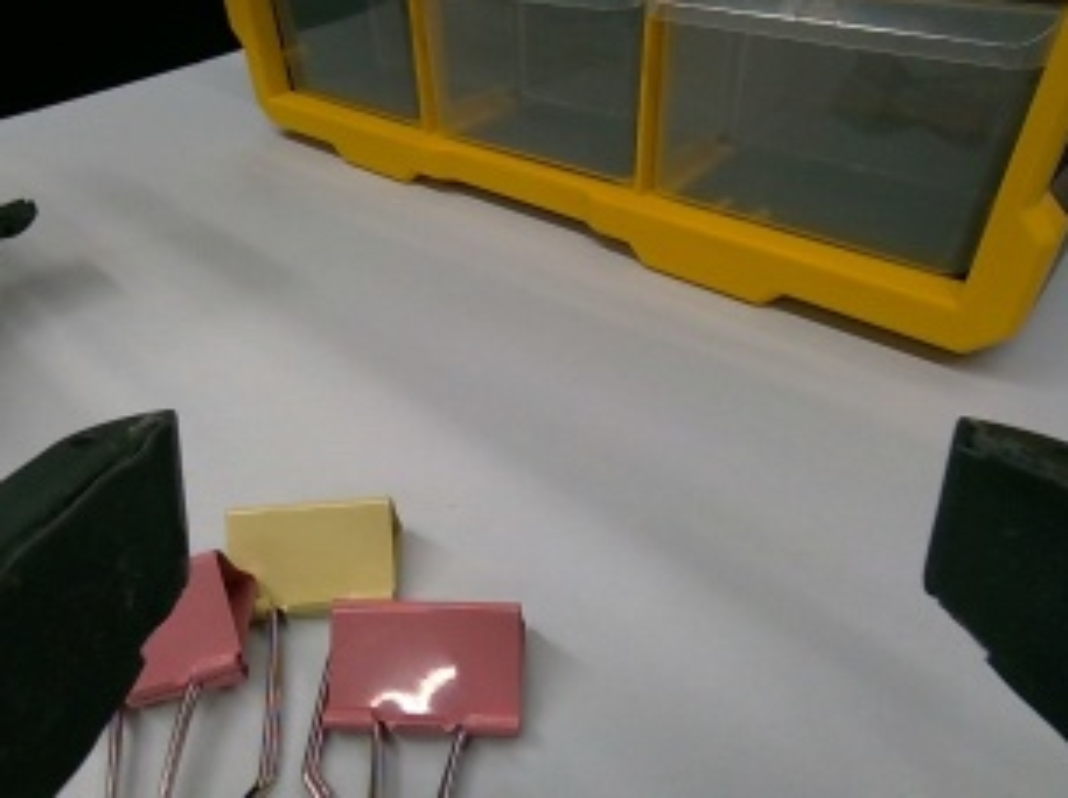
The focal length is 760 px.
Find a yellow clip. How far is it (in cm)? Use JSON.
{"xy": [313, 551], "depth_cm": 18.6}
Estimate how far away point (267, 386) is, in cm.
26.0
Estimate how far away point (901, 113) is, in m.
0.225
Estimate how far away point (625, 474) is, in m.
0.215
